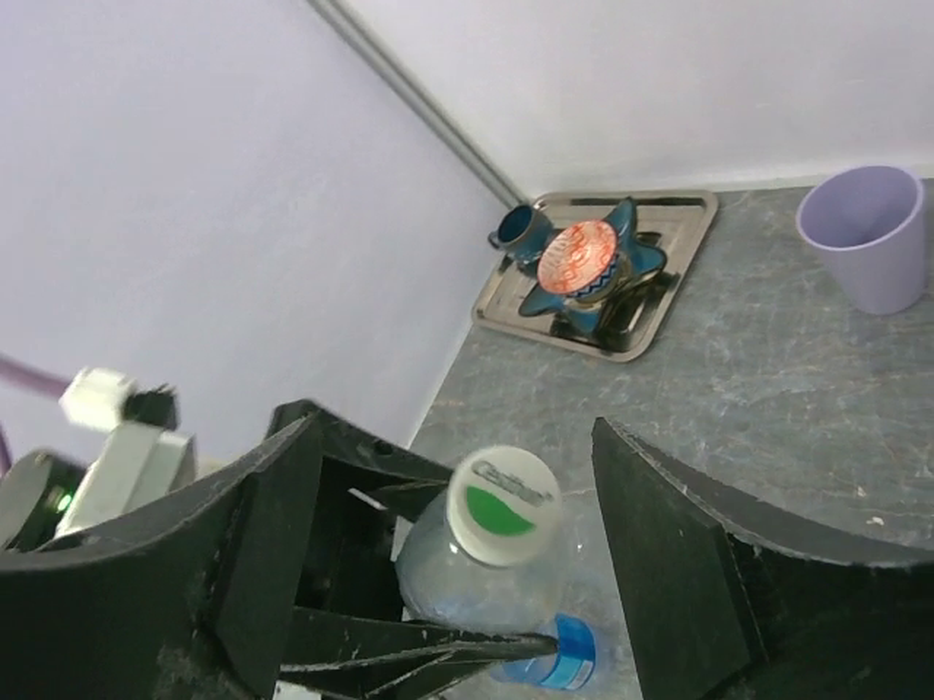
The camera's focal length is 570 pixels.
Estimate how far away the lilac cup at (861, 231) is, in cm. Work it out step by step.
True size: about 13.4 cm
Opposite edges: (859, 168), (864, 311)
Size in the image = sqrt((864 - 859)^2 + (311 - 168)^2) = 143 px
Distance = focal length * true size / size in the image = 570 * 13.4 / 143 = 53.4 cm
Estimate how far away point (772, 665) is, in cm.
6.6
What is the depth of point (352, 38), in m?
0.81
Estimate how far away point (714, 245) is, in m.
0.70
